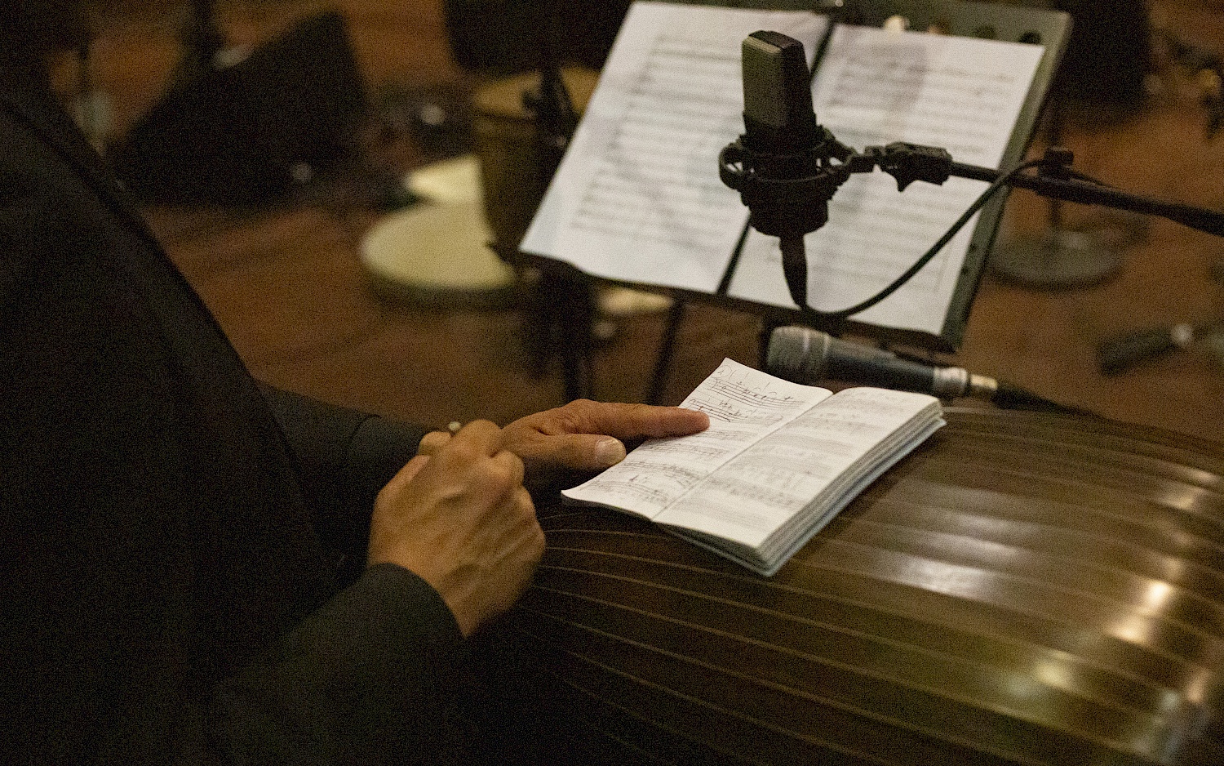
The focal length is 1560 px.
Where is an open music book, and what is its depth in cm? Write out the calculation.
Position in the image: (764, 462)
Edge pixels: (569, 499), (940, 415)
Apparent size = sqrt((940 - 569)^2 + (499 - 415)^2) = 380 px
Physical size ≈ 23.0 cm
Distance from the camera = focal length * physical size / apparent size = 1560 * 23.0 / 380 = 94.4 cm
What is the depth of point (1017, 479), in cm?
92.8
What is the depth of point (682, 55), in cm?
136.1
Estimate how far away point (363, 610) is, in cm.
88.4
